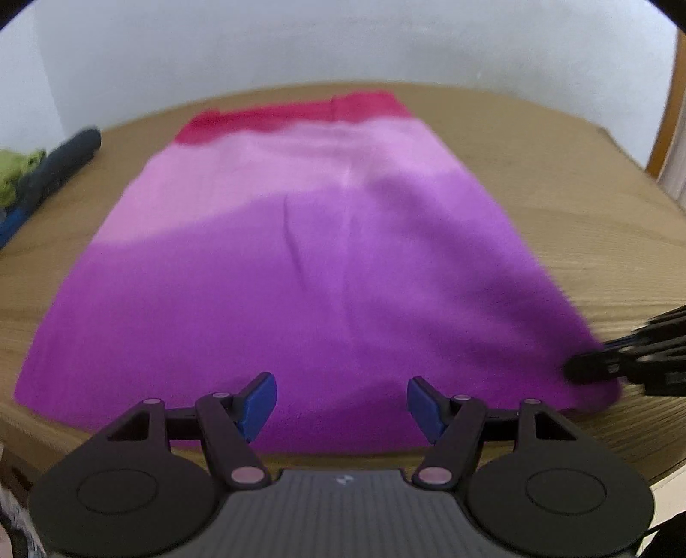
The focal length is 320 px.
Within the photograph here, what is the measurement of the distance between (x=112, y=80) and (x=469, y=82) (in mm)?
1006

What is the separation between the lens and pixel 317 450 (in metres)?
0.168

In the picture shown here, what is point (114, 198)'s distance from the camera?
37.8 cm

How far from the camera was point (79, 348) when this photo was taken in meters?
0.206

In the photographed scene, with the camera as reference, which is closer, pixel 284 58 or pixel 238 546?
pixel 238 546

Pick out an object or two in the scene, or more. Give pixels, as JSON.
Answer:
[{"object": "wooden table", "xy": [579, 206]}]

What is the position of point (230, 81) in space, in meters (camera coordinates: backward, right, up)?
(-0.654, -0.288, 0.553)

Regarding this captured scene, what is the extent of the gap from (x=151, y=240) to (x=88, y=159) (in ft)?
1.568

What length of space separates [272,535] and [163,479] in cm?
2.7

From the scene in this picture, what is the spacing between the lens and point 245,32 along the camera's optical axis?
1.834 feet

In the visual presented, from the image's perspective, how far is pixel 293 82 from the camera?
0.677 meters

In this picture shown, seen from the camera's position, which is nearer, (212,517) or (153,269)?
(212,517)

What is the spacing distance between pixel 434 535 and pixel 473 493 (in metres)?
0.014

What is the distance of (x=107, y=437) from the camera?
0.204ft

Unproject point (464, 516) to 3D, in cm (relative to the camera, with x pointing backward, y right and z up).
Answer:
(-4.5, 2.2, -4.0)

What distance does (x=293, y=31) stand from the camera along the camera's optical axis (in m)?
0.571

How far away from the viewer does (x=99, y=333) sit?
21.5 cm

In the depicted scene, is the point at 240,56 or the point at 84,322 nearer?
the point at 84,322
